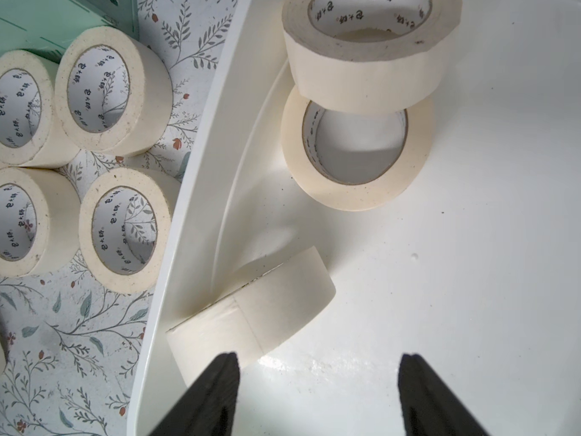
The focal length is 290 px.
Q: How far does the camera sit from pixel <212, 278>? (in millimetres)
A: 272 mm
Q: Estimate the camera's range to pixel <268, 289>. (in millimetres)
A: 178 mm
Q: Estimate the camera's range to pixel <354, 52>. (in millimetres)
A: 167 mm
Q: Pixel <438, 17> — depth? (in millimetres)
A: 166 mm
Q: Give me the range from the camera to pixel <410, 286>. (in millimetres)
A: 236 mm
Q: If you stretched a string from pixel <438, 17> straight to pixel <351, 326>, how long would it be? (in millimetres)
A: 231 mm
